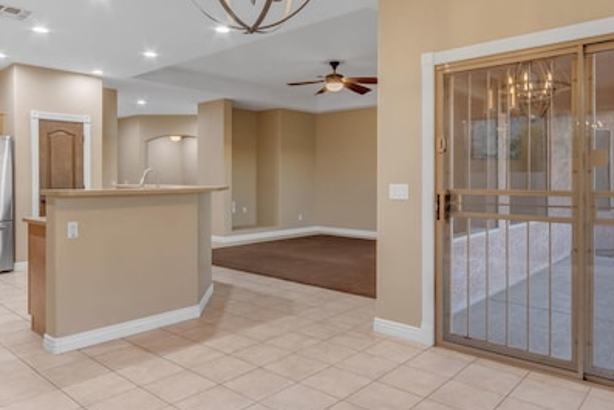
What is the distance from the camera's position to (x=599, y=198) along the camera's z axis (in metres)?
2.88

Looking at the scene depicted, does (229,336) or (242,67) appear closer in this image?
(229,336)

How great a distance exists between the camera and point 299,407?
8.52 feet

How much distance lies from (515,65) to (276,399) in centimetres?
261

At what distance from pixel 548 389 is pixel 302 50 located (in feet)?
15.2

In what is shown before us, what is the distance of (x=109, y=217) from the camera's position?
3522 millimetres

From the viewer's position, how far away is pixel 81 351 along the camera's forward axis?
11.0ft

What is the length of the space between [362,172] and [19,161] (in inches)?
243

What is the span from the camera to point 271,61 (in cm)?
653

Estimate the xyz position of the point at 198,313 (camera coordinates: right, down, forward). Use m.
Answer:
(-0.98, 0.96, 4.21)

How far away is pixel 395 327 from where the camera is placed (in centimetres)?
367

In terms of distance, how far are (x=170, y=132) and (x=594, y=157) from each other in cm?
992

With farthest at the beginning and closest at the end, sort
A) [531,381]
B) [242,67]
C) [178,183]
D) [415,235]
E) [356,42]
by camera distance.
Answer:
[178,183] > [242,67] > [356,42] > [415,235] > [531,381]

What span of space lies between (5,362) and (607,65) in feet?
14.1

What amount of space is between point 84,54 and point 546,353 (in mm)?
5777

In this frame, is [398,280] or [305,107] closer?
[398,280]

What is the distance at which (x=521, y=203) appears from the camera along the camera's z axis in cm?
317

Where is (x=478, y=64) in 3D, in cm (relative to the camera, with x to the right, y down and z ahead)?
(119, -98, 320)

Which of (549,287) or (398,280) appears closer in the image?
(549,287)

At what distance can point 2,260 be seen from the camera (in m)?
5.94

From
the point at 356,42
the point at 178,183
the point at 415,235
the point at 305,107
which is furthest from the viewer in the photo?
the point at 178,183

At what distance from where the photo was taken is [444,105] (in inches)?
133

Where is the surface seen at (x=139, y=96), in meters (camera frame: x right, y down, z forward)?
(-3.20, -2.08, 8.70)
